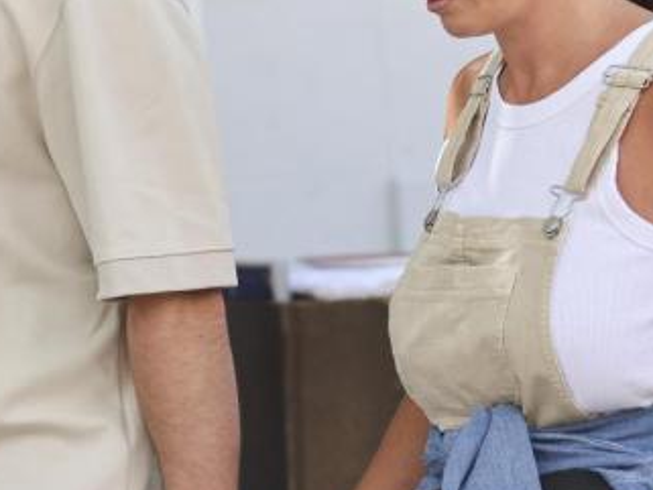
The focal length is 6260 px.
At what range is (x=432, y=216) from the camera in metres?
6.00

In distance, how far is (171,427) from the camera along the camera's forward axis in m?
5.81

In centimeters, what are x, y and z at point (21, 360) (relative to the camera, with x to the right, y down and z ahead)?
(-28, 11, 582)

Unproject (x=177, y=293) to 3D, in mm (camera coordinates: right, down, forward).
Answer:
(-138, 45, 5831)

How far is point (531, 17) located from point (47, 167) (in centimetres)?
48

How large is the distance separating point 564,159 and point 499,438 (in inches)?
10.7

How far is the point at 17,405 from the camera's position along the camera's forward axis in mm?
5802

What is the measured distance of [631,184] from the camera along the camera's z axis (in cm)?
568

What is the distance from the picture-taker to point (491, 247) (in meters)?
5.76

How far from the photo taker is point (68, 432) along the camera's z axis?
583 centimetres

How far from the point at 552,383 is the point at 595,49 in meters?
0.38

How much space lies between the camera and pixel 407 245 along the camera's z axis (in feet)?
67.3

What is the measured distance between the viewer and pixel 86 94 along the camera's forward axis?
578 centimetres

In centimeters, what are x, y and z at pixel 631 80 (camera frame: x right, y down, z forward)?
(28, -15, 571)

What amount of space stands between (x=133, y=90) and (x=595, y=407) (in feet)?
1.78

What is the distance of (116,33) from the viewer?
19.2 feet

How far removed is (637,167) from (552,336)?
0.58ft

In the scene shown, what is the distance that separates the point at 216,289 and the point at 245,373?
4398 millimetres
